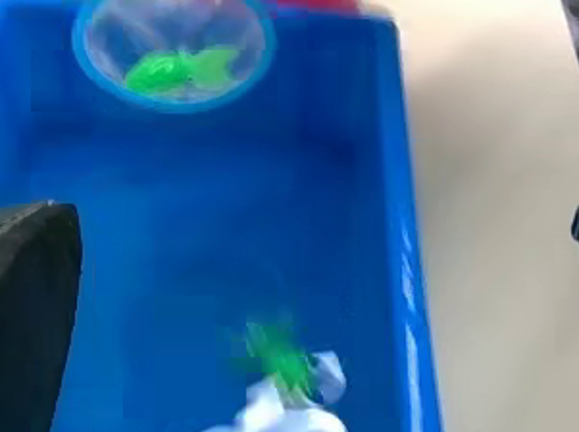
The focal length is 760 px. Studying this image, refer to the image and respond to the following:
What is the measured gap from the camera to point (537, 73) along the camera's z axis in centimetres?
47.9

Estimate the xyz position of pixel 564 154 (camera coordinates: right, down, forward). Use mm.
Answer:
(147, -33, 410)

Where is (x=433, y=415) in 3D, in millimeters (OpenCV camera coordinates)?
(39, 55, 205)

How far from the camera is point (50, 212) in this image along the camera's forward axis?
8.5 cm

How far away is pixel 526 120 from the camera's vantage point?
43.5 cm

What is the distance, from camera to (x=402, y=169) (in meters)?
0.273

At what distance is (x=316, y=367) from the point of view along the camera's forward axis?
27.3 cm

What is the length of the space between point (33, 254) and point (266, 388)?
0.199 metres

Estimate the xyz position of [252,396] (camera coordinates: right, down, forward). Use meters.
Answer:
(-0.014, 0.064, 0.263)

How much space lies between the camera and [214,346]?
279 mm

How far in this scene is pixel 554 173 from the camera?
15.51 inches

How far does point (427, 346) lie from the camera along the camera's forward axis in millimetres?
220

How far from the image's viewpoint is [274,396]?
26.4 centimetres
